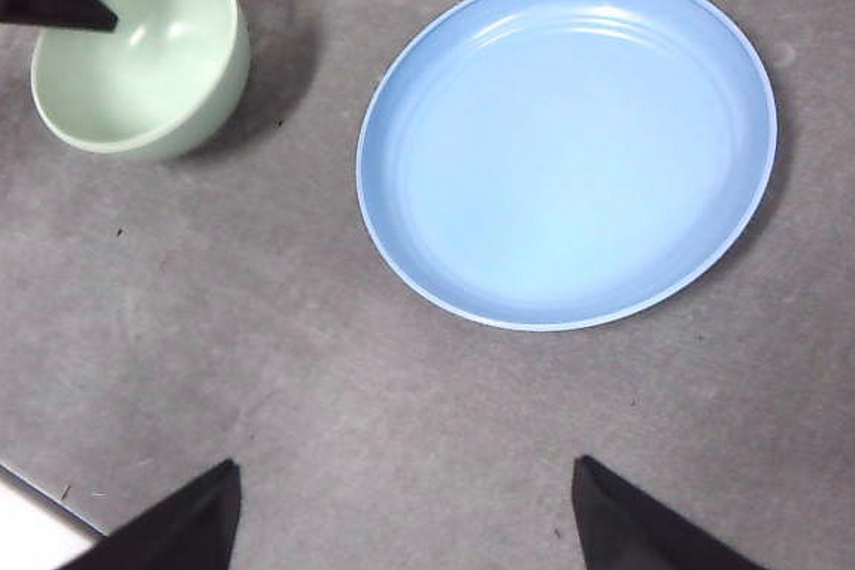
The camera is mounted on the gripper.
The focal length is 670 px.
### Would swinging the camera right bring the bowl at pixel x=141, y=60 closer to the middle of the image?
No

### Would a gripper entering from the left border of the photo reach the bowl at pixel x=141, y=60 sooner than one entering from the right border?
Yes

